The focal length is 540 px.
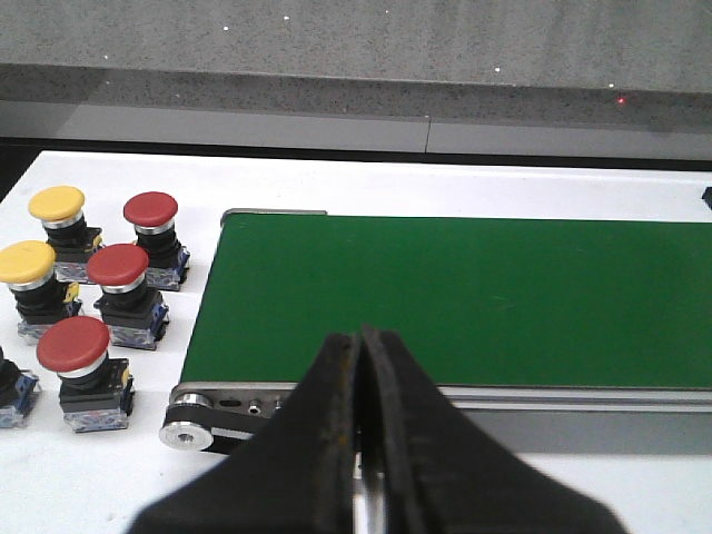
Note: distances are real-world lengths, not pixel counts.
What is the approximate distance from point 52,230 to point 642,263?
1.398 ft

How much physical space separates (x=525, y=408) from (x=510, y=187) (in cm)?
30.3

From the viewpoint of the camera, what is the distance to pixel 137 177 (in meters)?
0.557

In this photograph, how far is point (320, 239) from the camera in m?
0.394

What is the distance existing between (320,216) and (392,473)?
34.9 centimetres

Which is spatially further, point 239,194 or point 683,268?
point 239,194

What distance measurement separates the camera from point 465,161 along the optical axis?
1.976 ft

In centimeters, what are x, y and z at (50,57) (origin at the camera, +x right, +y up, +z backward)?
(-30.0, 18.1, -53.8)

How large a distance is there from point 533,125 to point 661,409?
331mm

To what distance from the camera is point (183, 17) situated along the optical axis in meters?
0.631

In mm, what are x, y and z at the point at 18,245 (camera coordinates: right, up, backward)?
(-226, -2, -368)

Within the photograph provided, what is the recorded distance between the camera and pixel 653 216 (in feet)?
1.780

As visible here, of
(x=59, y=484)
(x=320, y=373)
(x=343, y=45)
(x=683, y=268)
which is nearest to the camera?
(x=320, y=373)

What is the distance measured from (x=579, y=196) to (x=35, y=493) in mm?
519

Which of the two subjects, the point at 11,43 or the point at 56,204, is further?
the point at 11,43

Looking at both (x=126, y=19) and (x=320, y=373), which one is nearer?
(x=320, y=373)

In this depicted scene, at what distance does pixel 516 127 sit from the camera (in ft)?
1.873

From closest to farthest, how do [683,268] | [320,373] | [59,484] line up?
[320,373] < [59,484] < [683,268]

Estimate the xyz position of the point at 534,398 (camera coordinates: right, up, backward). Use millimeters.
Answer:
(100, -89, -311)

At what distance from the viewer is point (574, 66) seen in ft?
1.867

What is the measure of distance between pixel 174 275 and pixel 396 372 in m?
0.369

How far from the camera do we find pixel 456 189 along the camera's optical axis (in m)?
0.564

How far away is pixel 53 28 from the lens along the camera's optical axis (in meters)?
0.594
